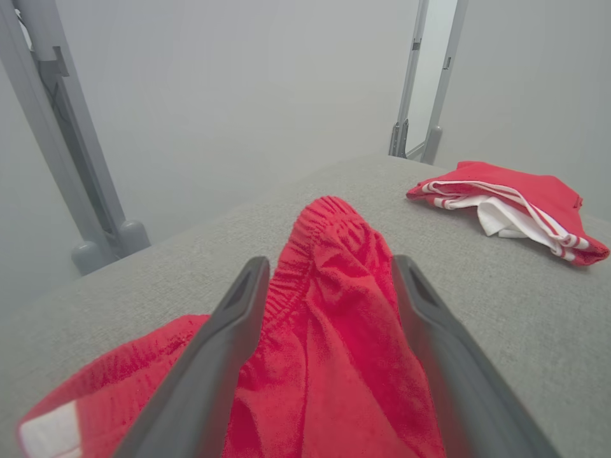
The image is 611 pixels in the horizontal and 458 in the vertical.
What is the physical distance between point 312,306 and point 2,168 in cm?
47.1

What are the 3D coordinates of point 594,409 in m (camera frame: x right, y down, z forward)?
(0.166, 0.105, 0.163)

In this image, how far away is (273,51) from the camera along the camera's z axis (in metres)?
0.624

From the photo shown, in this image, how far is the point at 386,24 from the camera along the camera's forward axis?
0.847 meters

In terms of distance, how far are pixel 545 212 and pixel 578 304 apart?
86 millimetres

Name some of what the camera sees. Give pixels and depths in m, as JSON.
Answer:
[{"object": "folded garment", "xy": [520, 191], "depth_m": 0.288}]

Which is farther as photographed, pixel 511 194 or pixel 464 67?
pixel 464 67

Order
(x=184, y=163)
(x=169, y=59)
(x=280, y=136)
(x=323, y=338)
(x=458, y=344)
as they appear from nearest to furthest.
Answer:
(x=458, y=344) < (x=323, y=338) < (x=169, y=59) < (x=184, y=163) < (x=280, y=136)

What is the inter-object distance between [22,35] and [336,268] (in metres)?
0.479

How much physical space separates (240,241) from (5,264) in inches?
14.38

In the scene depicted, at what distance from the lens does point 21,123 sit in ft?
1.303

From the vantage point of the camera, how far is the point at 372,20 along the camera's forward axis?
80.0cm

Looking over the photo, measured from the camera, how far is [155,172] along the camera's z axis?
0.562 meters

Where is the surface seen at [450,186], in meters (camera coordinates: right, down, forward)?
(0.152, -0.045, 0.320)

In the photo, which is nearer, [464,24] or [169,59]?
[169,59]

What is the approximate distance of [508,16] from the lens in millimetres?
756

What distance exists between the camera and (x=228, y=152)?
652 mm

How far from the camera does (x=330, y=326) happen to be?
121mm
